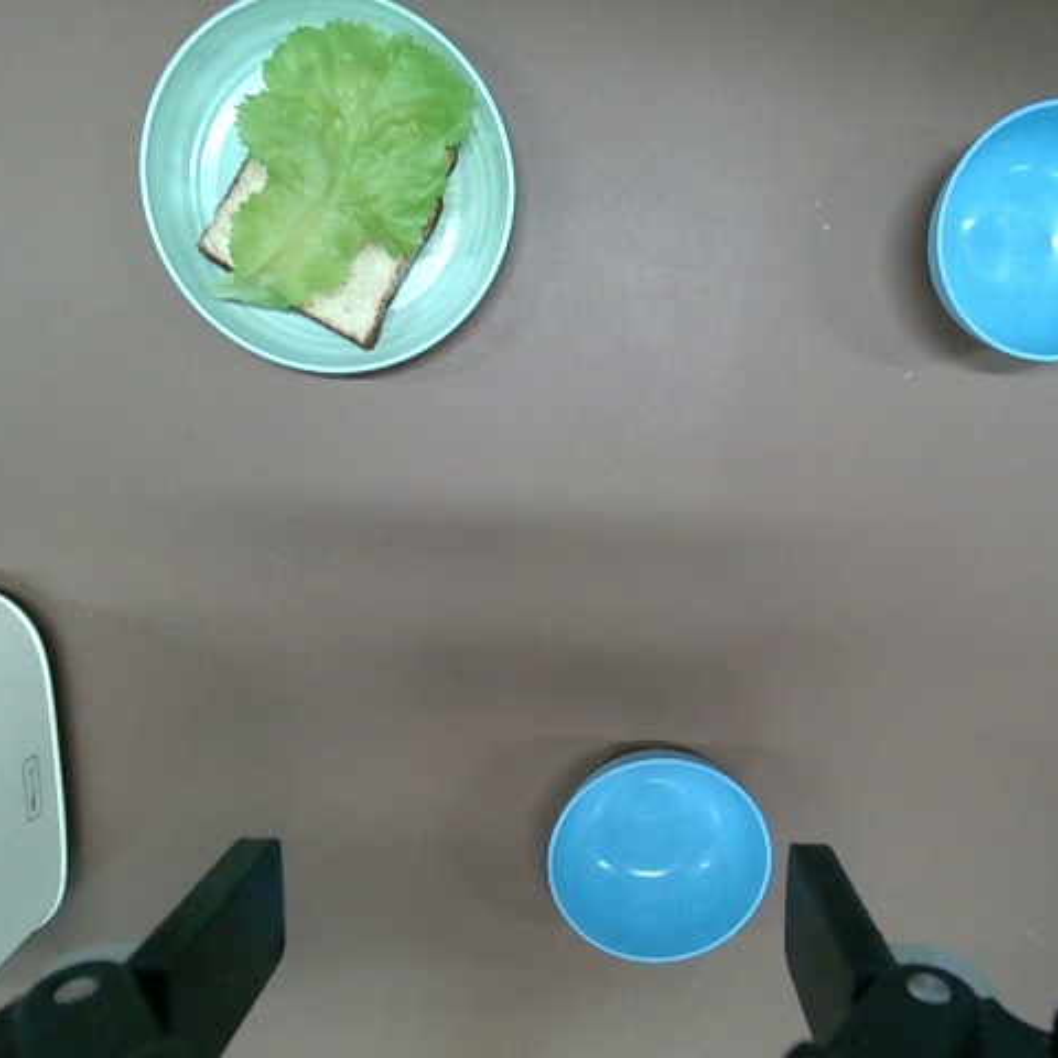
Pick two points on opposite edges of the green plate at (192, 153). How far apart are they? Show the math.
Real size ≈ 20.2 cm
Edges: (142, 187), (514, 187)
Size in the image = 514 − 142 = 372 px
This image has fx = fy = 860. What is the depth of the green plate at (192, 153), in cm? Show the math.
Depth = focal length × real size ÷ size in the image = 860 × 20.2 ÷ 372 = 46.7 cm
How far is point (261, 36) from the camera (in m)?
0.456
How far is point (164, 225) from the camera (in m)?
0.467
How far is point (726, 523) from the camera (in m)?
0.529
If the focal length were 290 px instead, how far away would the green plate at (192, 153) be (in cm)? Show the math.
Depth = focal length × real size ÷ size in the image = 290 × 20.2 ÷ 372 = 15.7 cm
